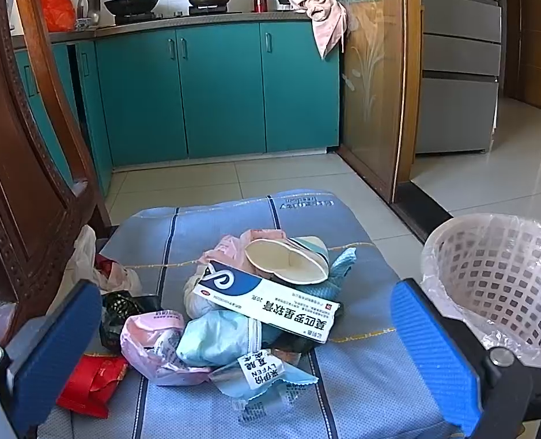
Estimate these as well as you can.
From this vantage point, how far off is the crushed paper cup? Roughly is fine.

0.4 metres

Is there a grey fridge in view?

yes

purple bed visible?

no

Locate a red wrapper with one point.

x=92, y=383

